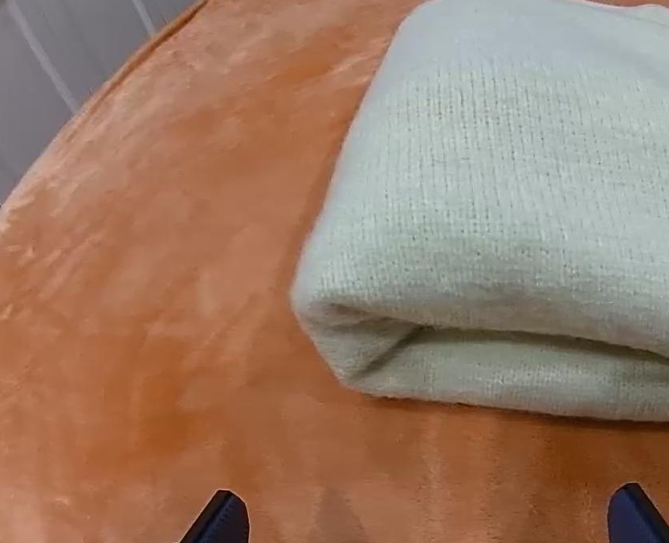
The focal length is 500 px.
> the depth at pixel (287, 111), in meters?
0.321 meters
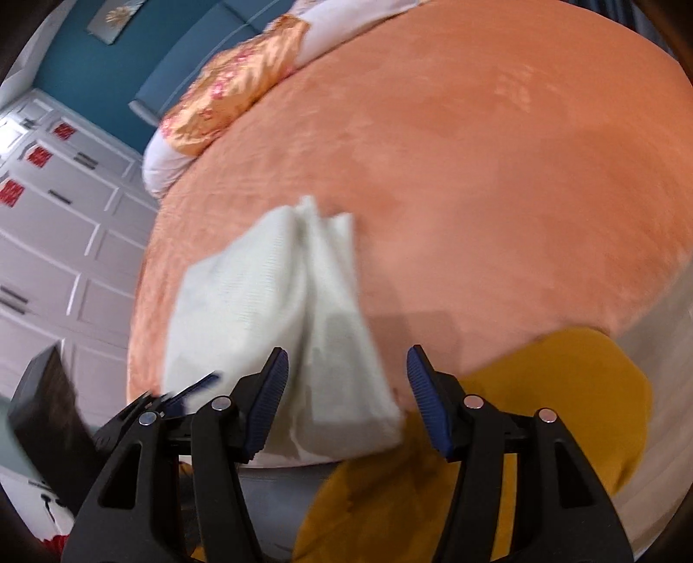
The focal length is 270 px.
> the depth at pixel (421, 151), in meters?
0.254 meters
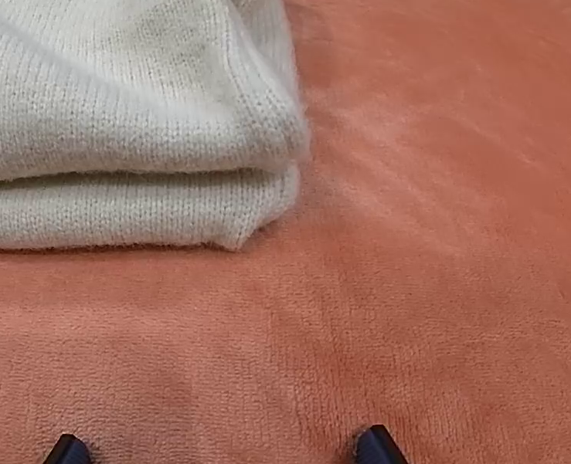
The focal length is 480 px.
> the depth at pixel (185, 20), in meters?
0.134 meters
